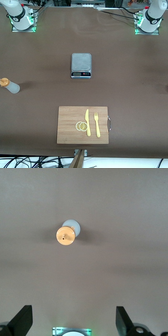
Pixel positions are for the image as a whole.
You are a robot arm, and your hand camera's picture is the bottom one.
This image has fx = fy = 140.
Getting the TCP in line with the sauce located at <65, 235> takes 4.0cm left and 9.3cm up.
Along the tool axis, the sauce located at <65, 235> sits beyond the tool tip by 25.0cm.
